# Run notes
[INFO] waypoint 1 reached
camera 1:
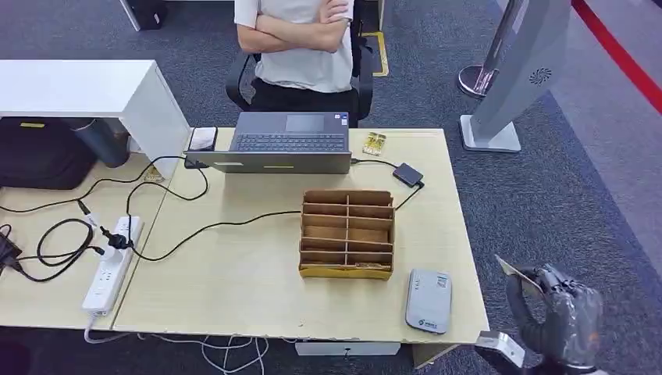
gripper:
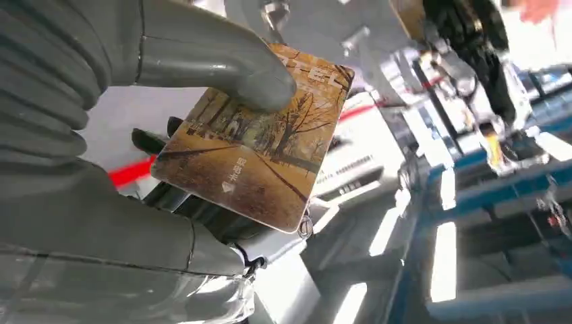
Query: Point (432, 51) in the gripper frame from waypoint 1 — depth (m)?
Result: It's 1.69m away.
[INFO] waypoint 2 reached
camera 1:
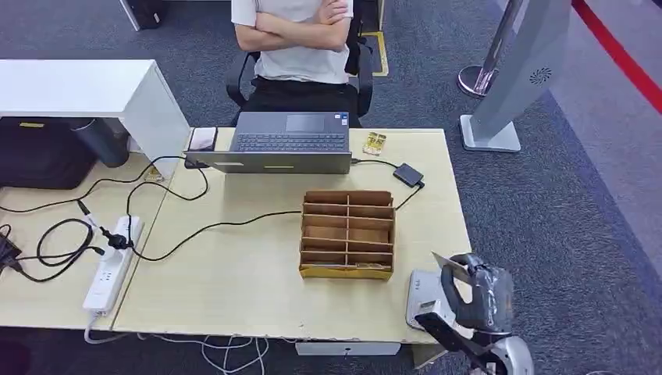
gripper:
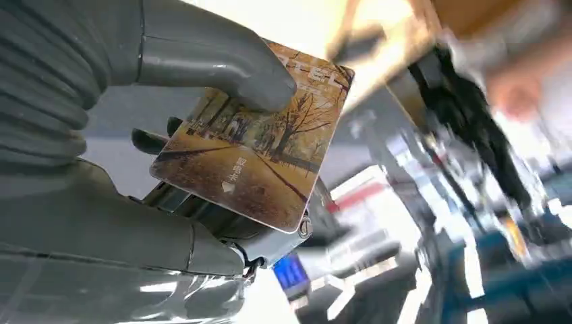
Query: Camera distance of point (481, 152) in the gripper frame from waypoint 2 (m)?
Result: Point (481, 152) in the gripper frame from waypoint 2 sits about 1.66m away.
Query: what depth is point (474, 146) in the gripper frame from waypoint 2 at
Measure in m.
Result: 1.69m from the camera.
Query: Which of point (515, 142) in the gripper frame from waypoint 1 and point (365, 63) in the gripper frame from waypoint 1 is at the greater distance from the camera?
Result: I think point (365, 63) in the gripper frame from waypoint 1.
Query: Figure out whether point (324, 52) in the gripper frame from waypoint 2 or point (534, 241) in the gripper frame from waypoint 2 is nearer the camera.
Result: Point (324, 52) in the gripper frame from waypoint 2 is closest.
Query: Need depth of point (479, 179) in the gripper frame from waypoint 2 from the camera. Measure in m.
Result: That's 1.57m.
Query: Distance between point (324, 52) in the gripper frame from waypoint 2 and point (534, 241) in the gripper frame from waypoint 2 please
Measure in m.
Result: Straight line: 1.90m.
